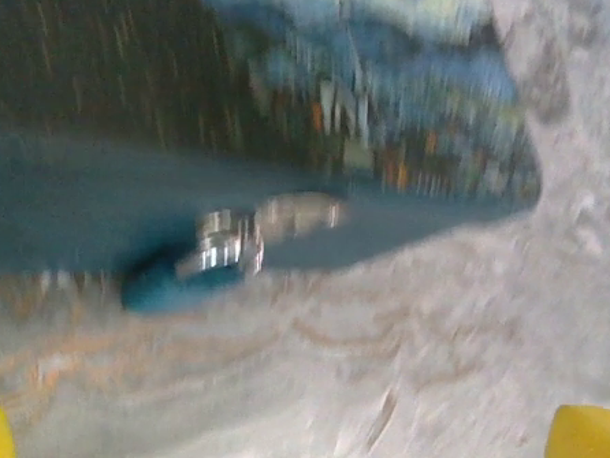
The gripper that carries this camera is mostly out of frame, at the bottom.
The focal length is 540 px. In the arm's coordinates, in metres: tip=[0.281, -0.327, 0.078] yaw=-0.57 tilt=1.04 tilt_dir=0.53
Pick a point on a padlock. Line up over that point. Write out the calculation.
Padlock: at (193, 270)
Where the gripper would land: (135, 449)
Offset right in the image ≈ -0.005 m (measured in the arm's xy plane; from this camera angle, the point appears right of the landing spot)
Offset up in the image ≈ 0.038 m
Image right, in the arm's axes = (cos(yaw), sin(yaw)) = (cos(-0.57), sin(-0.57)) = (0.842, -0.540)
Image up, in the arm's axes = (-sin(yaw), cos(yaw)) = (0.540, 0.842)
Move = offset right · image right + offset up · image up = -0.005 · (0.842, -0.540) + 0.038 · (0.540, 0.842) = (0.016, 0.035) m
Target = tip + move = (0.281, -0.327) + (0.016, 0.035) = (0.297, -0.292) m
Length of the move = √(0.016² + 0.035²) = 0.038 m
Already lined up (within 0.02 m)? 0.038 ≥ 0.02, so no
